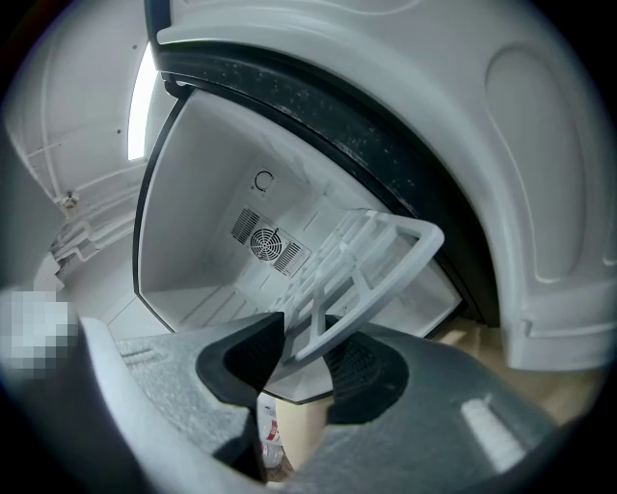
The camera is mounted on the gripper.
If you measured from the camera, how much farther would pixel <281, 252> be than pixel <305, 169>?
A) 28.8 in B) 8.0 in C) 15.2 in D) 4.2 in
B
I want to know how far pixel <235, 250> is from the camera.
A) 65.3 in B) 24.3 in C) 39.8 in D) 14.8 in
D
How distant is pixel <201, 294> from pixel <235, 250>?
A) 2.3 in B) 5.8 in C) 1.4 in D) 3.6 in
B
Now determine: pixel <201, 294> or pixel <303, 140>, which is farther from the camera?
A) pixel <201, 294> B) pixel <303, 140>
A
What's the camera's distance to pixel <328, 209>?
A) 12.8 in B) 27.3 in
A
